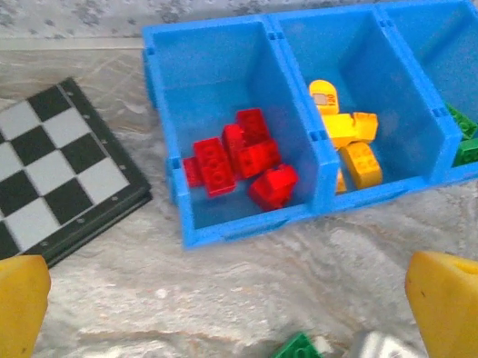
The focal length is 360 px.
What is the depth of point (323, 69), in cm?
54.3
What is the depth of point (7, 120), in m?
0.41
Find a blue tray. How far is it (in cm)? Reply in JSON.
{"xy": [396, 58], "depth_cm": 43.1}
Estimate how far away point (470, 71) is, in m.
0.50
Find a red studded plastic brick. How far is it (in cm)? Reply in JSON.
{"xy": [217, 174], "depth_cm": 40.5}
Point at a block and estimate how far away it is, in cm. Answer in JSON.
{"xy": [358, 157], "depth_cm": 46.0}
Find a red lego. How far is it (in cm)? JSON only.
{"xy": [269, 192], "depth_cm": 39.5}
